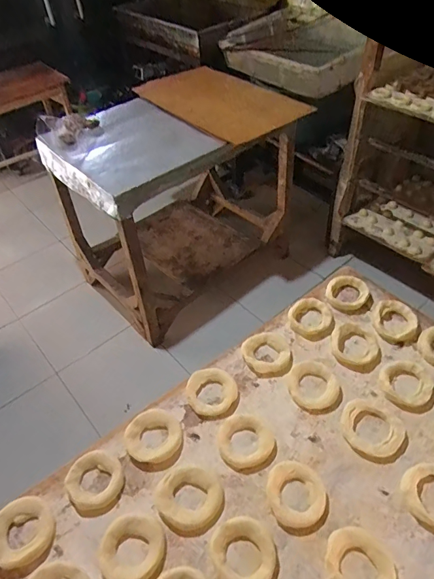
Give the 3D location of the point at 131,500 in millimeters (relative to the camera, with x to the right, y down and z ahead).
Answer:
(-96, 236, 467)

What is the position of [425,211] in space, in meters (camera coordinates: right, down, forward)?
(0.942, -0.353, 1.889)

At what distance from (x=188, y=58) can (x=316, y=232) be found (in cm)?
123.2

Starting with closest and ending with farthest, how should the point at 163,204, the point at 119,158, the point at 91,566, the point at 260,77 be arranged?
the point at 91,566
the point at 119,158
the point at 260,77
the point at 163,204

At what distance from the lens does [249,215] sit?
7.280 ft

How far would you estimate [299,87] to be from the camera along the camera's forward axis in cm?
172.7

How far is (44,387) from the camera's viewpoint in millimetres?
1639

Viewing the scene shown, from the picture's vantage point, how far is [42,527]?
445 mm

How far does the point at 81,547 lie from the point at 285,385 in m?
0.295

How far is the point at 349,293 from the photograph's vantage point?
662 mm

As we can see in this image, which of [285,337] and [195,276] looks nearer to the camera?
[285,337]

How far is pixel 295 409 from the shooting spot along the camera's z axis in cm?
53.0

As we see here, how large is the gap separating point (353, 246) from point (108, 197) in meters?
1.410

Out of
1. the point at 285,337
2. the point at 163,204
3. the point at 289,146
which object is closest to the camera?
the point at 285,337

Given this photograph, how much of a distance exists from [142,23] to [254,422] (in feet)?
7.737

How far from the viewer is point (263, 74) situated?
1.958 m

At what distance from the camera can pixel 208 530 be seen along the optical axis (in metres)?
0.440

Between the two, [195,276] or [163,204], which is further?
[163,204]

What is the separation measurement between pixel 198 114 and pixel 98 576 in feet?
5.241

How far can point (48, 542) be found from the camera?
437mm

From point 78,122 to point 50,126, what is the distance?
0.110 meters

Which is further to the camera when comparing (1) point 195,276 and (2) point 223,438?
(1) point 195,276

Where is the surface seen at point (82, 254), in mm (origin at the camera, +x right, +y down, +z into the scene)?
(-669, -174, 2079)
